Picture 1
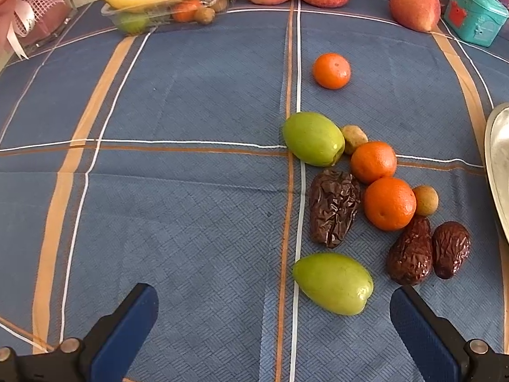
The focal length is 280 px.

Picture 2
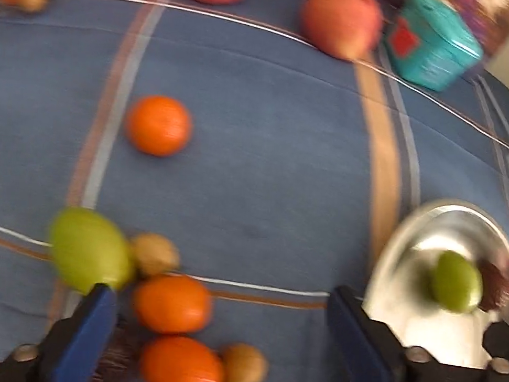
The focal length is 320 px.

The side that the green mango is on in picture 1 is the right.
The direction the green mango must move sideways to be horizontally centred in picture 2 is right.
